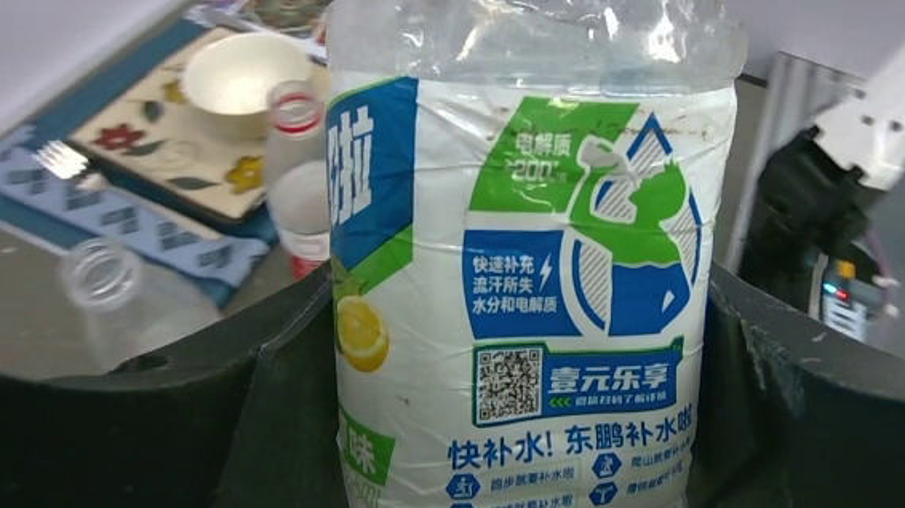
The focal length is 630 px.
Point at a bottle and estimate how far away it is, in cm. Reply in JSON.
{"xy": [536, 45], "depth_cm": 7.9}
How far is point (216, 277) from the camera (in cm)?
52.7
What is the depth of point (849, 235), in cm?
49.0
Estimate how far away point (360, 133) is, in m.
0.08
